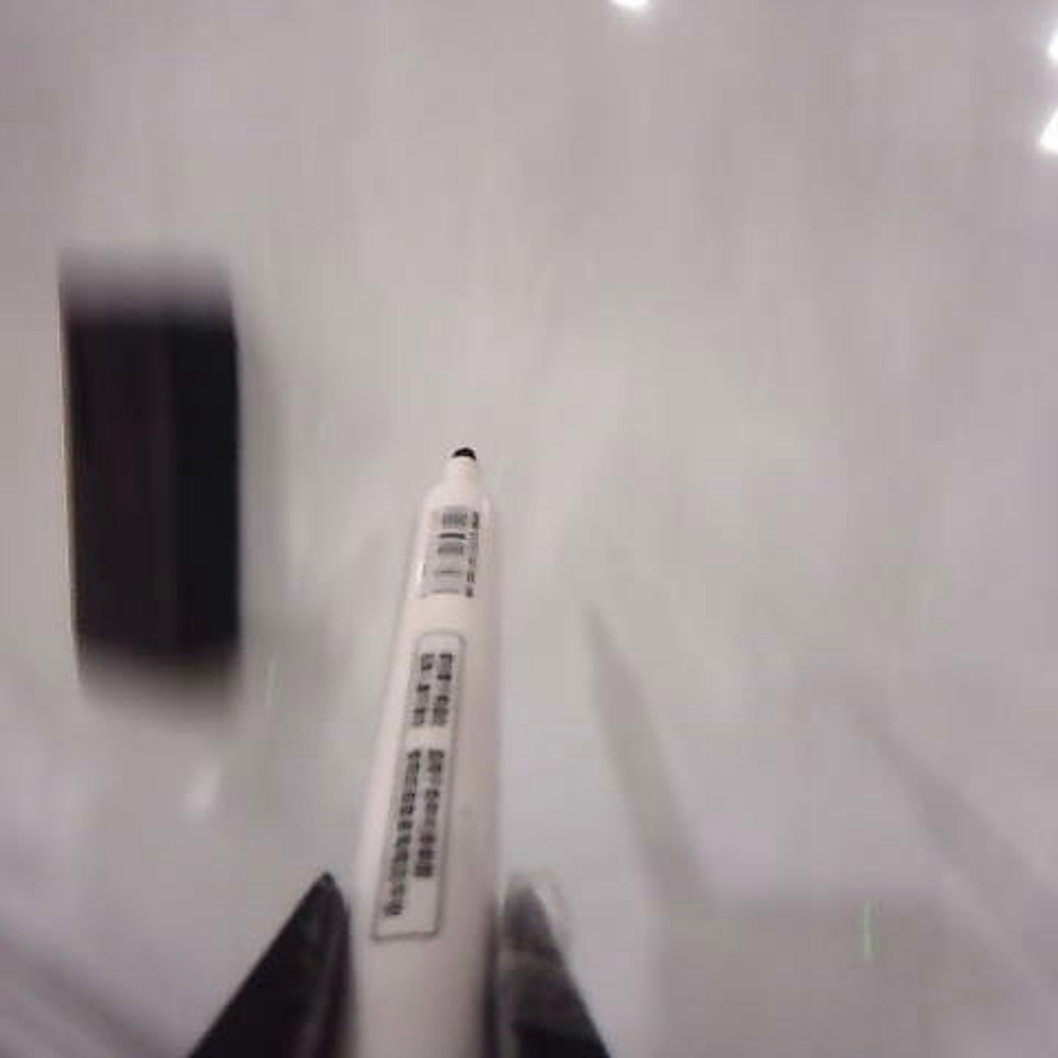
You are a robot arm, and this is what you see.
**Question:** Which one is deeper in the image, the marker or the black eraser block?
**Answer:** black eraser block

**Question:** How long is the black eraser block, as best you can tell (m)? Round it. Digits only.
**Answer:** 0.12

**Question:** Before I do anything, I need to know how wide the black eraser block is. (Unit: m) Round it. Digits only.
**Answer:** 0.06

